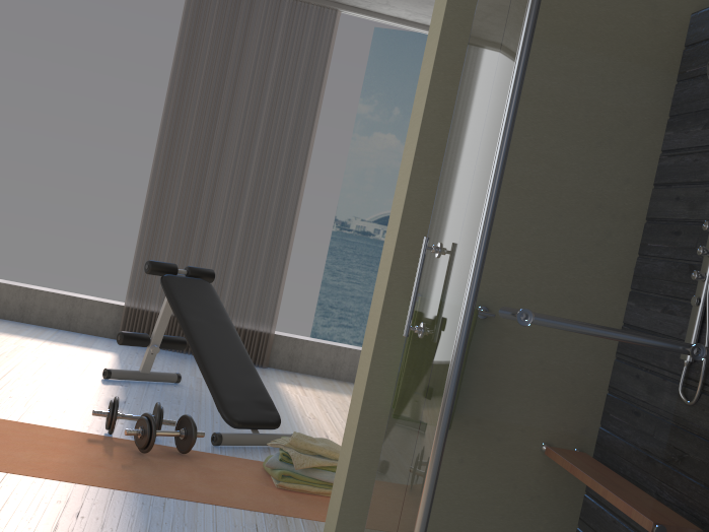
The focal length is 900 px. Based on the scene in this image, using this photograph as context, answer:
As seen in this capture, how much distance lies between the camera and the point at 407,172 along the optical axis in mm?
3150

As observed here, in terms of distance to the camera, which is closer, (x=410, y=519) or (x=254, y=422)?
(x=410, y=519)

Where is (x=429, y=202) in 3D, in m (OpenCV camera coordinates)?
(0.26, -0.22, 3.11)

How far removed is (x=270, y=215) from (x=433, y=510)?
4.63 m

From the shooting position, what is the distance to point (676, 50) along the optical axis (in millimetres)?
2319

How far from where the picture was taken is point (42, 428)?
13.0 ft

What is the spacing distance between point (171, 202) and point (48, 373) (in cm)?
187

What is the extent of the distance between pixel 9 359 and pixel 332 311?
32.8m

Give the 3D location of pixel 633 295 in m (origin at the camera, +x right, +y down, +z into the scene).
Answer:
(0.73, 0.08, 2.35)

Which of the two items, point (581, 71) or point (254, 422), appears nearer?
point (581, 71)

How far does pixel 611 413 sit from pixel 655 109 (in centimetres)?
80

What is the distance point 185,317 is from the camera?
4841 mm

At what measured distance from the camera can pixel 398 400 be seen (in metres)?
2.75

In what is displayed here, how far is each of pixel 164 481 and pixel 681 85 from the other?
2440 millimetres

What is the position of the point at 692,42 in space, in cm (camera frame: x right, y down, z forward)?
(87, -58, 233)

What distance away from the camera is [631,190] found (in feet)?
7.63

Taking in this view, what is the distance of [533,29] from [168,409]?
3255mm

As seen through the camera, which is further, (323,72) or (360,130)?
(360,130)

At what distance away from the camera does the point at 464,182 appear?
99.0 inches

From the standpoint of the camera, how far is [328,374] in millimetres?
6927

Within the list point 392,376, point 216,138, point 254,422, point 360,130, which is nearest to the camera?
point 392,376

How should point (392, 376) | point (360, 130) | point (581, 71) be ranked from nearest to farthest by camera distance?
point (581, 71) < point (392, 376) < point (360, 130)

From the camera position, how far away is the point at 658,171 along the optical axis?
234 centimetres
